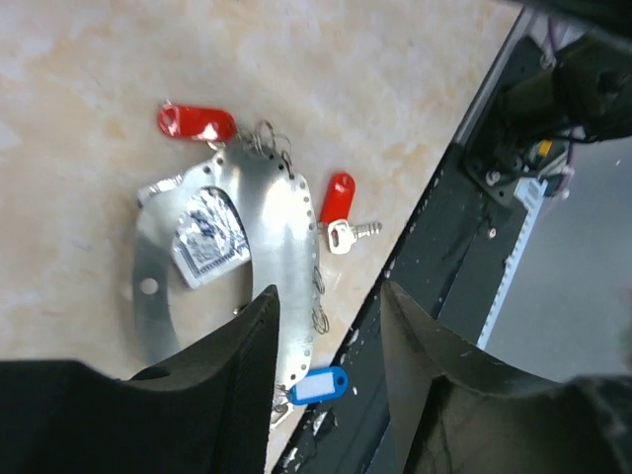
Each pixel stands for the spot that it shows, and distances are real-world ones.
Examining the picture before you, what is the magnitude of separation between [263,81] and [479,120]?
0.724 ft

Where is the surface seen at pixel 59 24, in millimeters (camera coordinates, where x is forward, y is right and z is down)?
(250, -148, -123)

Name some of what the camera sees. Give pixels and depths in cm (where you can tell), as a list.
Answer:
- ring (277, 212)
- playing-card box (208, 237): 26.0 cm
- blue tag (319, 385): 30.2 cm

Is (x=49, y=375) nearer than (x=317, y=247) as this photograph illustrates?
Yes

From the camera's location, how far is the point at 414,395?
0.09 meters

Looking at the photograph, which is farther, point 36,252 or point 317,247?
point 317,247

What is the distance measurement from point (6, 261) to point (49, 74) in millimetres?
107

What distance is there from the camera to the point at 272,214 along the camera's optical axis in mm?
277

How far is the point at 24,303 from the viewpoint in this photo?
0.754ft

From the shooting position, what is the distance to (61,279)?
0.24m

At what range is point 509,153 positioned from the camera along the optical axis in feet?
1.33

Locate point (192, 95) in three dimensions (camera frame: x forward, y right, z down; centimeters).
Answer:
(28.2, -8.1, -9.3)

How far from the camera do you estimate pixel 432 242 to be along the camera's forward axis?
367mm

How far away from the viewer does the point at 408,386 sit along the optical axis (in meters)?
0.09

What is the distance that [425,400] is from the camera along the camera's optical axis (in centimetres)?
7.6

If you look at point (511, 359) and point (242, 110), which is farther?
point (511, 359)

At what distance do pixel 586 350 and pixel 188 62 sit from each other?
482 millimetres
